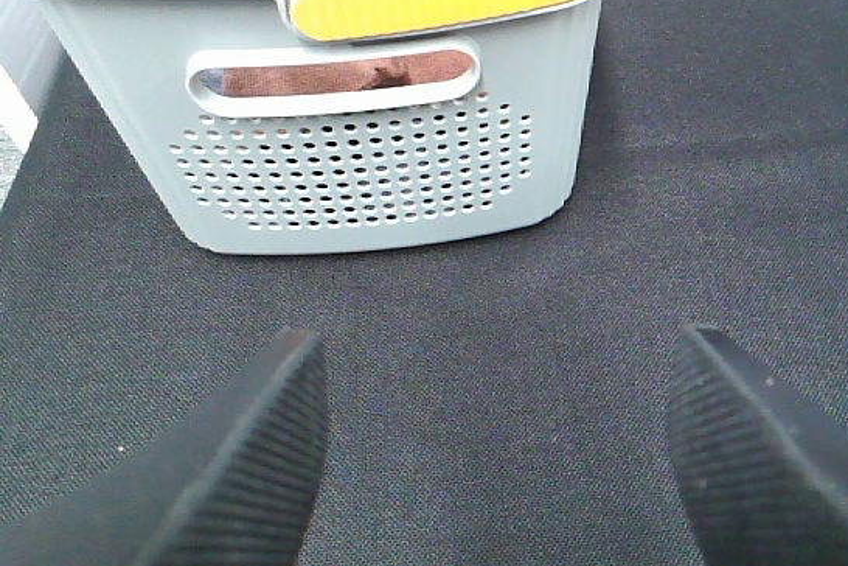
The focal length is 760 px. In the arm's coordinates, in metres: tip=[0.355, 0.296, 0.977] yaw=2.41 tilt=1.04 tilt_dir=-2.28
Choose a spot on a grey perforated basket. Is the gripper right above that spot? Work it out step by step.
Grey perforated basket: pixel (375, 154)
Going straight down, the gripper lands: below the image
Offset right in the image ~ -0.059 m
Offset up in the image ~ 0.189 m
Image right, in the arm's axes = (cos(yaw), sin(yaw)) = (cos(2.41), sin(2.41)) = (-0.744, 0.668)
Image up, in the arm's axes = (-sin(yaw), cos(yaw)) = (-0.668, -0.744)
Move = offset right * image right + offset up * image up = -0.059 * (-0.744, 0.668) + 0.189 * (-0.668, -0.744) = (-0.082, -0.180) m
Goal = tip + move = (0.355, 0.296) + (-0.082, -0.180) = (0.273, 0.116) m
Distance to move = sqrt((-0.082)**2 + (-0.180)**2) = 0.198 m
Lined up (within 0.02 m)? 0.198 >= 0.02, so no
